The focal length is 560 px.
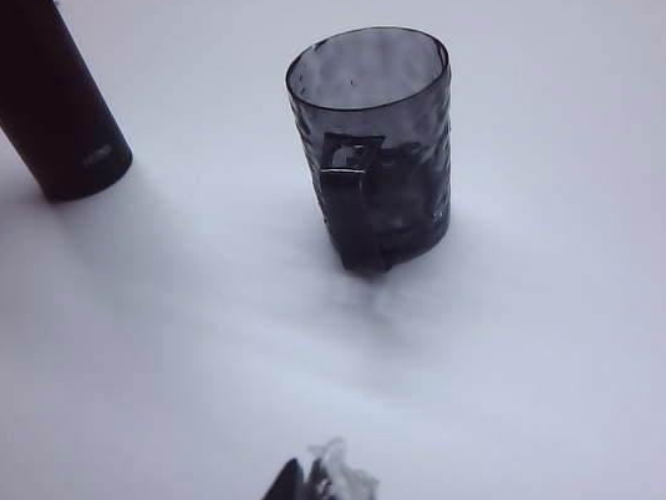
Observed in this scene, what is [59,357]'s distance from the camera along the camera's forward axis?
11.75 inches

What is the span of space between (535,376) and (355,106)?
170mm

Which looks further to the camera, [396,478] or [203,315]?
[203,315]

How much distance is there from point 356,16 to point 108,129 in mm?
262

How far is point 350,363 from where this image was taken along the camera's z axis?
0.264 metres

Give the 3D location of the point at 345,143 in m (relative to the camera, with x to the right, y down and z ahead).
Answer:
(0.005, -0.047, 0.248)

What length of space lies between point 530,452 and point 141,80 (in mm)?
441

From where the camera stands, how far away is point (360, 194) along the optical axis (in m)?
0.237

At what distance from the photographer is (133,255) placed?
0.344 m

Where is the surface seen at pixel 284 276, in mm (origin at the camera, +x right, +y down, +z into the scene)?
(-26, 15, 310)

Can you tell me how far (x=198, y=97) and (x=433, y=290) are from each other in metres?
0.283

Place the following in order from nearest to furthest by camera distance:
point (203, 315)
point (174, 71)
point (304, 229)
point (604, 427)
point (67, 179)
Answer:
point (604, 427)
point (203, 315)
point (304, 229)
point (67, 179)
point (174, 71)

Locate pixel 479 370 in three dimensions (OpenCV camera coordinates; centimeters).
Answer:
(6.5, 5.3, 25.0)

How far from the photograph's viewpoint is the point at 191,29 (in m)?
0.570

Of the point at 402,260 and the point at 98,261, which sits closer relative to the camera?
the point at 402,260

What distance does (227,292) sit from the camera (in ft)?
1.015

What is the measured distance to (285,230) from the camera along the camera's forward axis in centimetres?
33.6

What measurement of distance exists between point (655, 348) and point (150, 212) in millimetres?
296

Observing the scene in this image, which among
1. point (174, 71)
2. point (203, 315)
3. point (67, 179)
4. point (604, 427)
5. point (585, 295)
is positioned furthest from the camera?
point (174, 71)

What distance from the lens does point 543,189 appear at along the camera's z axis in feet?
1.064

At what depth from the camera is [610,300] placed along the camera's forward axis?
263 millimetres

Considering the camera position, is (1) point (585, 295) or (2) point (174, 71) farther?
(2) point (174, 71)

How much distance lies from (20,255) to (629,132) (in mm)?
386
